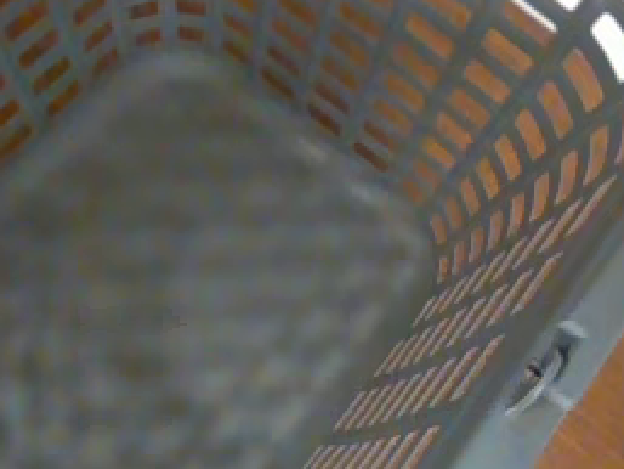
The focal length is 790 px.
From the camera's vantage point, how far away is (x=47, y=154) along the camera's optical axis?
47.5 cm

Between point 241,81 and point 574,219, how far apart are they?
27.6 cm

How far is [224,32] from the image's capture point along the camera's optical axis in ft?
1.598

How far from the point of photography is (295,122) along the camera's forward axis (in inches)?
19.68

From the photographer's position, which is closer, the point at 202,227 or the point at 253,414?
the point at 253,414

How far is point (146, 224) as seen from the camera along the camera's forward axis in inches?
18.49

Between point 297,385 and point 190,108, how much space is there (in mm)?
183

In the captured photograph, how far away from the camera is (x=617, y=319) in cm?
21.4

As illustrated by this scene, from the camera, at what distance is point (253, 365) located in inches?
17.61

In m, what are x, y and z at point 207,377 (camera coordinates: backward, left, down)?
(-0.443, 0.057, 0.080)

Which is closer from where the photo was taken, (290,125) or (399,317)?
(399,317)

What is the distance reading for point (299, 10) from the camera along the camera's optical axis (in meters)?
0.426

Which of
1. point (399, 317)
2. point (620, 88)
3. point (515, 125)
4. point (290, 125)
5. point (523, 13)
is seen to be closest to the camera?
point (620, 88)

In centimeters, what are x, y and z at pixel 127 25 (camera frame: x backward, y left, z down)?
(-47.3, 10.5, -12.0)

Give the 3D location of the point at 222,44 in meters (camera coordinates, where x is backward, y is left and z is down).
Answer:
(-0.497, 0.053, -0.116)

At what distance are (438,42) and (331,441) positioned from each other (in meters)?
0.209

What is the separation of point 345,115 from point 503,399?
291mm

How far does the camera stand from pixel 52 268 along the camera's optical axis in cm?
45.6

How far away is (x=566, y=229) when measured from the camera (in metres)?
0.279

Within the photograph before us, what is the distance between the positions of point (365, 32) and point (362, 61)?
2.1 cm

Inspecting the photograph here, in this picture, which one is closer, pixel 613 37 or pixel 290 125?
pixel 613 37

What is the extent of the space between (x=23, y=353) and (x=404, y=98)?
0.246 meters

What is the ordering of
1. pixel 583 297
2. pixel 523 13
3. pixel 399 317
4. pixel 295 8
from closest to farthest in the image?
pixel 583 297
pixel 523 13
pixel 295 8
pixel 399 317
